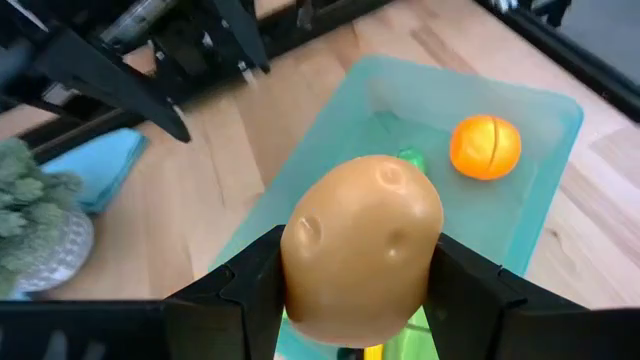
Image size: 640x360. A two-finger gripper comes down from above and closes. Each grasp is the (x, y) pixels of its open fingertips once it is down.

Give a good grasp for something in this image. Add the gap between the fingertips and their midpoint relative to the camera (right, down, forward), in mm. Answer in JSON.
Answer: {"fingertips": [[508, 241], [547, 261]], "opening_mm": 29, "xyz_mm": [158, 52, 248]}

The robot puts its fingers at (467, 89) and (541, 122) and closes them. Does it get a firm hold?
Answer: No

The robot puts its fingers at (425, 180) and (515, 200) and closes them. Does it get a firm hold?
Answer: No

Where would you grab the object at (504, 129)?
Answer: [[439, 148], [528, 161]]

